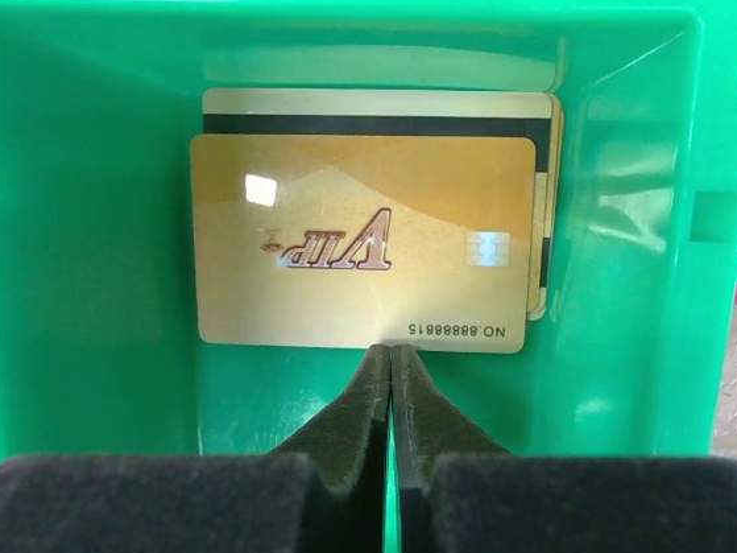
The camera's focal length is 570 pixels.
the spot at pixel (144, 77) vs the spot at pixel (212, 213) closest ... The spot at pixel (144, 77).
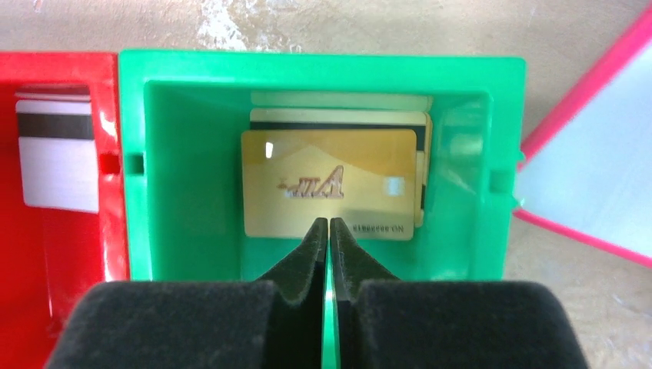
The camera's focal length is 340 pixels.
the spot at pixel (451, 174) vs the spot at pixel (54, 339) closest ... The spot at pixel (451, 174).
